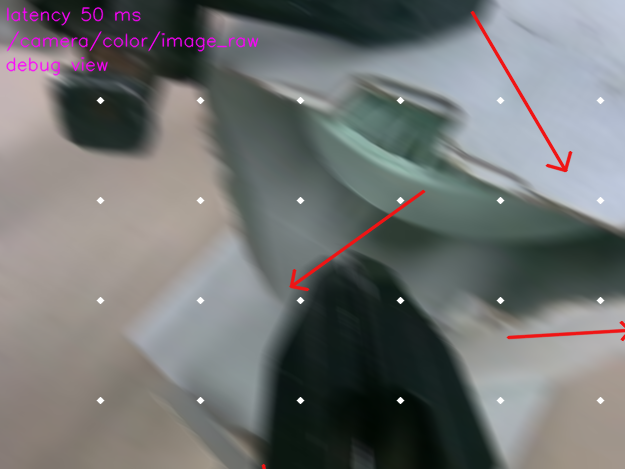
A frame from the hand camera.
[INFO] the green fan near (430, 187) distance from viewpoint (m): 0.100
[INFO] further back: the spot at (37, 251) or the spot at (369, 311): spot at (37, 251)
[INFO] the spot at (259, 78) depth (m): 0.104
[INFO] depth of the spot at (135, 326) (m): 0.174
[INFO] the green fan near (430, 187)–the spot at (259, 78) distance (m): 0.054
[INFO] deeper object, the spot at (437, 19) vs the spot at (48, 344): spot at (48, 344)
